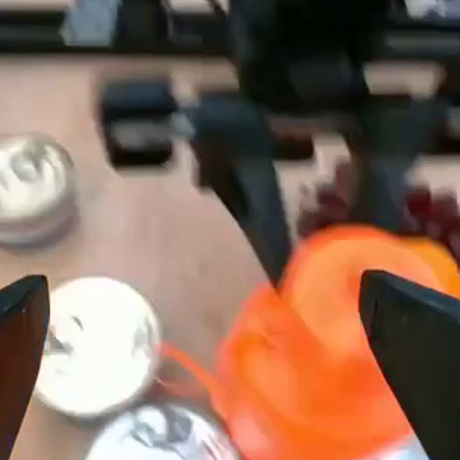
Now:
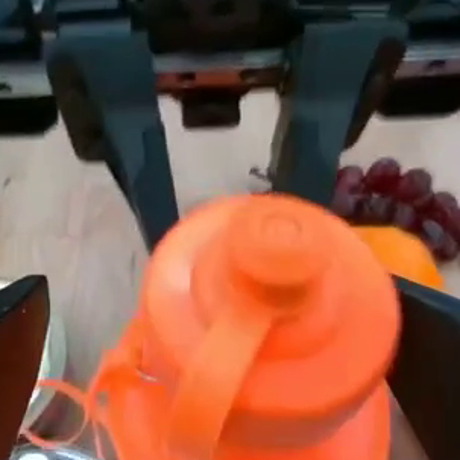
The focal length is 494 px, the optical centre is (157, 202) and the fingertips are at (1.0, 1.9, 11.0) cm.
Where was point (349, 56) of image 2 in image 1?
[407, 130]
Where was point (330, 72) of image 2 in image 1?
[393, 139]
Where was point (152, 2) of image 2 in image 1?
[266, 84]
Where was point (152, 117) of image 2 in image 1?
[269, 168]
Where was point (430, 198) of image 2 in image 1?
[456, 217]
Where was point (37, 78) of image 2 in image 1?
[167, 130]
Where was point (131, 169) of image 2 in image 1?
[255, 205]
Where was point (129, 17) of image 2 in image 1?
[250, 97]
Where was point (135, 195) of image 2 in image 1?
[258, 223]
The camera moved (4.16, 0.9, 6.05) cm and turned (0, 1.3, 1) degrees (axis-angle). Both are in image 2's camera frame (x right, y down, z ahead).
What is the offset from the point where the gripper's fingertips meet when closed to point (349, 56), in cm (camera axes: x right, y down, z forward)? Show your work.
Match in image 1: (407, 130)
Lens distortion: small
Corrected for the turn = (407, 130) rotated by (0, -1.3, -1) degrees = (392, 127)
Shift in y = 127 − 56 = 71 px
Pixels from centre = 127 − 202 = -75 px
Depth = (focal length × move down − pixels from centre × move ahead) / shift = (494 × 0.9 − (-75) × 6.05) / 71 = (444.6 − (-453.75)) / 71 = 898.35 / 71 = 12.7 cm
Right of the camera = (x − centre x) × depth / focal length = (349 − 157) × 12.7 / 494 = 4.9 cm
Down from the camera = (y − centre y) × depth / focal length = (56 − 202) × 12.7 / 494 = -3.8 cm
From the fingertips = (right, down, depth) − fingertips = (4.9, -3.8, 12.7) − (1.0, 1.9, 11.0) = (3.9, -5.7, 1.7) cm
Would the fingertips close on that exact spot? no
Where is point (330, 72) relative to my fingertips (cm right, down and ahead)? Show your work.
Match in image 1: (393, 139)
Lens distortion: small
Corrected for the turn = (393, 139) rotated by (0, -1.3, -1) degrees = (378, 136)
Shift in y = 136 − 72 = 64 px
Pixels from centre = 136 − 202 = -66 px
Depth = (focal length × move down − pixels from centre × move ahead) / shift = (494 × 0.9 − (-66) × 6.05) / 64 = (444.6 − (-399.3)) / 64 = 843.9 / 64 = 13.2 cm
Right of the camera = (x − centre x) × depth / focal length = (330 − 157) × 13.2 / 494 = 4.6 cm
Down from the camera = (y − centre y) × depth / focal length = (72 − 202) × 13.2 / 494 = -3.5 cm
From the fingertips = (right, down, depth) − fingertips = (4.6, -3.5, 13.2) − (1.0, 1.9, 11.0) = (3.6, -5.4, 2.2) cm
Would the fingertips close on that exact spot? no
